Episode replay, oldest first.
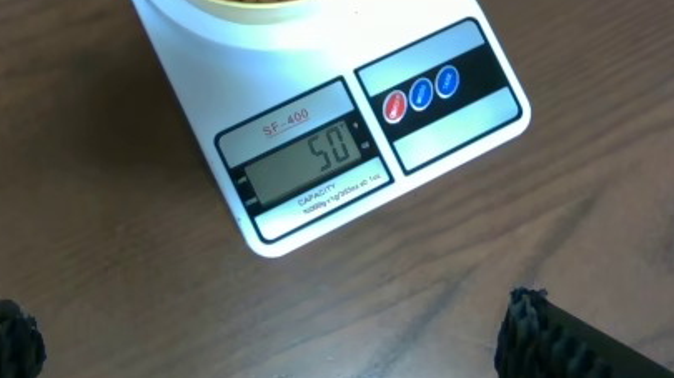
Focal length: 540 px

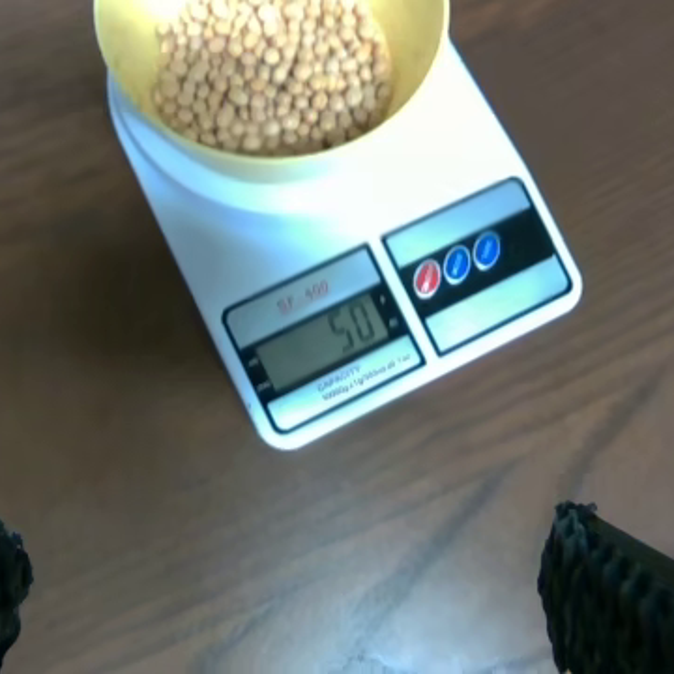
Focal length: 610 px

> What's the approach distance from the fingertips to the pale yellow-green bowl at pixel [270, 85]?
18.1 cm.
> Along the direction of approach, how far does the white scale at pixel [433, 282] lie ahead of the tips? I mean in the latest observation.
16.6 cm.
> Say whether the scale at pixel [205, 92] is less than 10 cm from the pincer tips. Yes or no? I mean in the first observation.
No.
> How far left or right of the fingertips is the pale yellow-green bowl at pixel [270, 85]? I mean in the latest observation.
Left: 0.6 cm.
